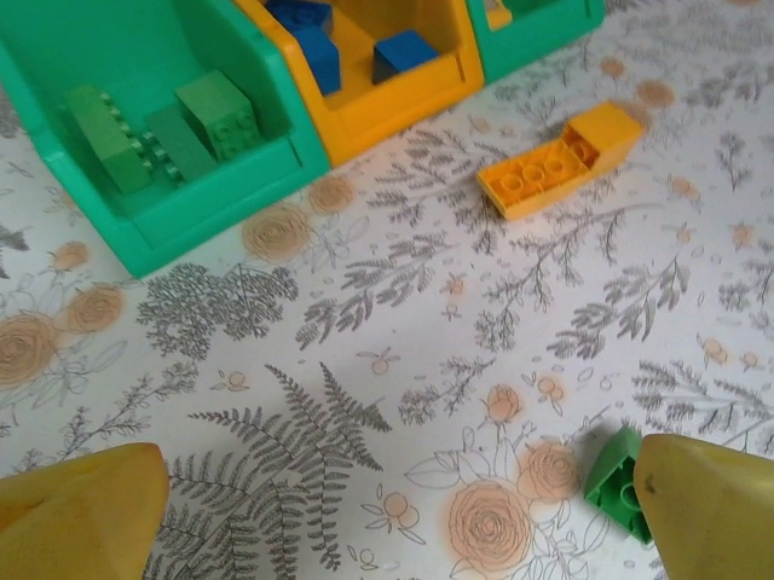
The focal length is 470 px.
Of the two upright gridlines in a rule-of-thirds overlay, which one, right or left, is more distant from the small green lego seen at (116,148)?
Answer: Right
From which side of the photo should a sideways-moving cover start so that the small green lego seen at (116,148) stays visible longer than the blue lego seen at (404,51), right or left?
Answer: Right
